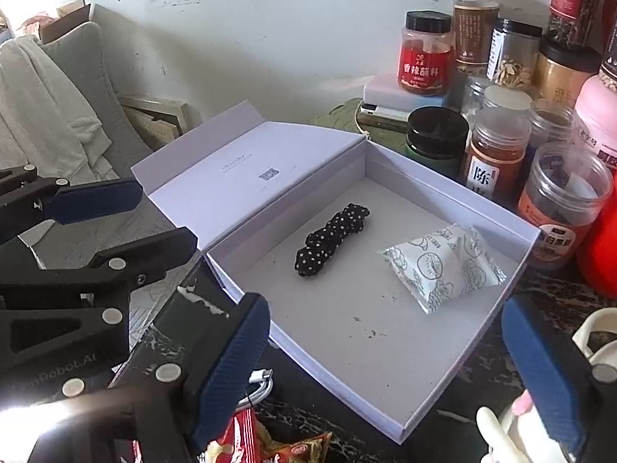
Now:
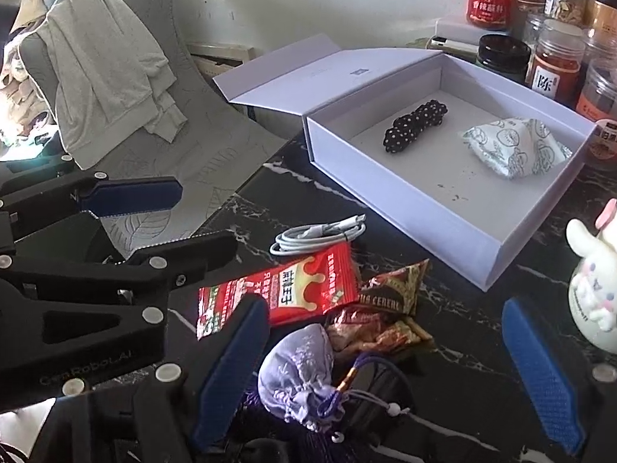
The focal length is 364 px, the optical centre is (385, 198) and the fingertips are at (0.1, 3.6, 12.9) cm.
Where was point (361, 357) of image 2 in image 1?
out of view
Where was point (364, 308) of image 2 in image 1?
out of view
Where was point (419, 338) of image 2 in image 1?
out of view
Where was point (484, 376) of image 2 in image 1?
out of view
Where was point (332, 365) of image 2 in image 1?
out of view
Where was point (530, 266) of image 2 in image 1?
[451, 410]
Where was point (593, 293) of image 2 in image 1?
out of view
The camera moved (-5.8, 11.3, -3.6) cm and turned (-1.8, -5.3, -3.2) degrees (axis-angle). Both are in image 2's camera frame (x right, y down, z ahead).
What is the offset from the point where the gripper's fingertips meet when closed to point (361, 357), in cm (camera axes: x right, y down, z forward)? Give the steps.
In image 1: out of view, so can't triangulate
Estimated depth ≈ 19.0 cm
Right of the camera ≈ -1.3 cm
Down from the camera ≈ 8.9 cm
From the fingertips = (right, down, depth) - fingertips = (-1.3, 8.9, 19.0) - (0.1, 3.6, 12.9) = (-1.4, 5.3, 6.1) cm
Between the fingers? no
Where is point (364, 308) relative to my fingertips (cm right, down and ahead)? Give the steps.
In image 1: out of view, so can't triangulate
Estimated depth ≈ 22.7 cm
Right of the camera ≈ -1.3 cm
Down from the camera ≈ 7.1 cm
From the fingertips = (right, down, depth) - fingertips = (-1.3, 7.1, 22.7) - (0.1, 3.6, 12.9) = (-1.4, 3.5, 9.8) cm
Between the fingers? no
